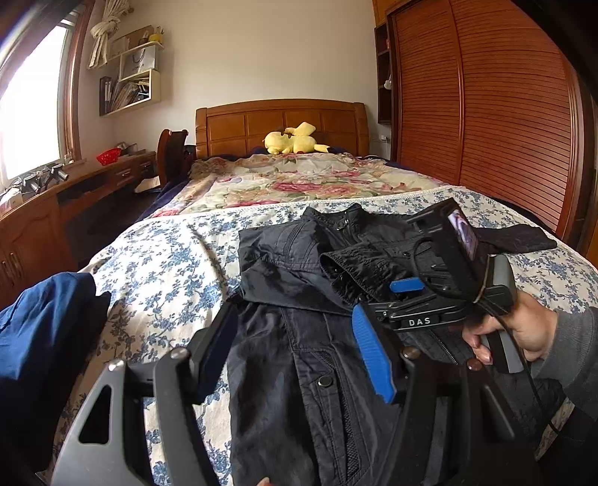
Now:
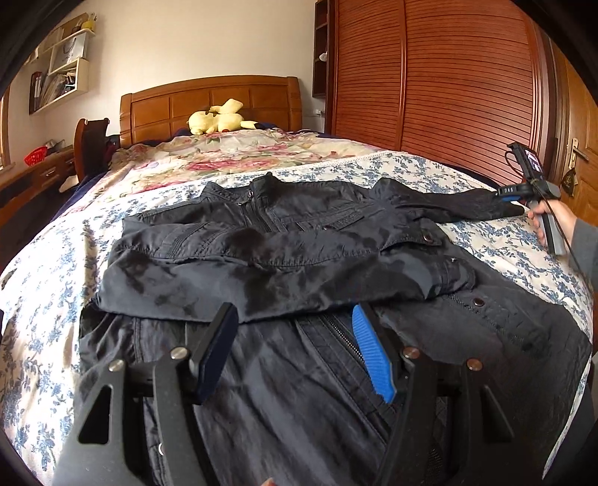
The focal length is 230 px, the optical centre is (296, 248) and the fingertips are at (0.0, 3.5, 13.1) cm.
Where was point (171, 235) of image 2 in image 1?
[292, 250]
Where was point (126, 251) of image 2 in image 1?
[258, 260]
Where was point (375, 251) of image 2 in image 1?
[442, 275]
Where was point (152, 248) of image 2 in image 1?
[279, 259]
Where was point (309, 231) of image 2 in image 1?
[394, 255]
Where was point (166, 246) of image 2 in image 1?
[290, 259]
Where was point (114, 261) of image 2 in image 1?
[250, 267]
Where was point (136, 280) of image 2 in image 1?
[275, 282]
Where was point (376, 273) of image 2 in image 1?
[442, 293]
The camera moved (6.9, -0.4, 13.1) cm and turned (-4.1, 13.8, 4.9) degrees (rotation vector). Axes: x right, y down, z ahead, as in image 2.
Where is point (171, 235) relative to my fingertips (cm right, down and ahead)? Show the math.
Same point in image 1: (292, 250)
Lens distortion: too large to triangulate
Estimated depth ≈ 28.9 cm
Right of the camera ≈ -17.6 cm
Down from the camera ≈ -1.8 cm
Offset = (right, down, depth) − fingertips = (-17.6, -1.8, 28.9) − (0.0, 3.5, 13.1) = (-17.6, -5.3, 15.8) cm
Would closing now pinch that exact spot? no
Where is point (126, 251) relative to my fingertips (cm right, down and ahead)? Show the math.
Same point in image 1: (258, 260)
Lens distortion: too large to triangulate
Estimated depth ≈ 24.8 cm
Right of the camera ≈ -23.1 cm
Down from the camera ≈ 0.5 cm
Offset = (right, down, depth) − fingertips = (-23.1, 0.5, 24.8) − (0.0, 3.5, 13.1) = (-23.1, -3.0, 11.7) cm
Would closing now pinch that exact spot? no
